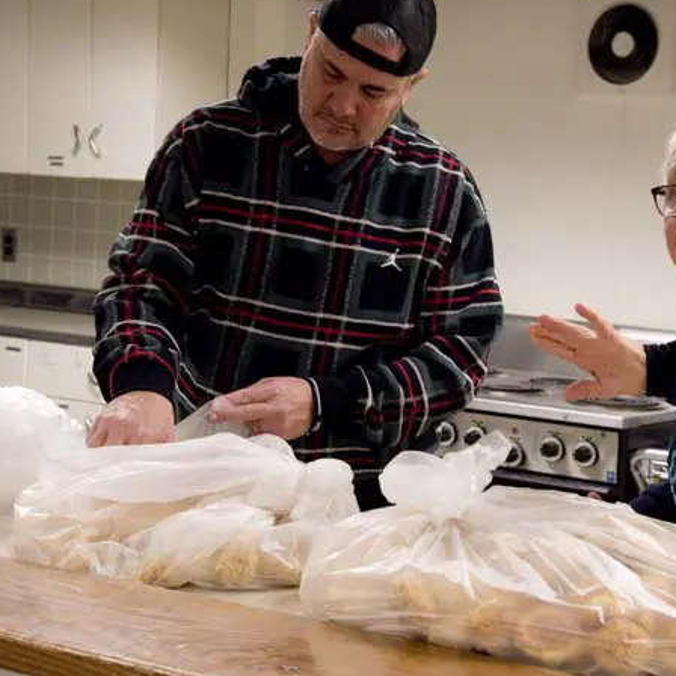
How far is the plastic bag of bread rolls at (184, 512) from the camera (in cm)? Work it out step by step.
Endpoints: (12, 512), (358, 512)
True span ≈ 36.6 cm
Span in pixels = 358 - 12 = 346 px
Focal length ≈ 1480 px
Distance from the camera = focal length * true span / span in pixels = 1480 * 36.6 / 346 = 156.6 cm
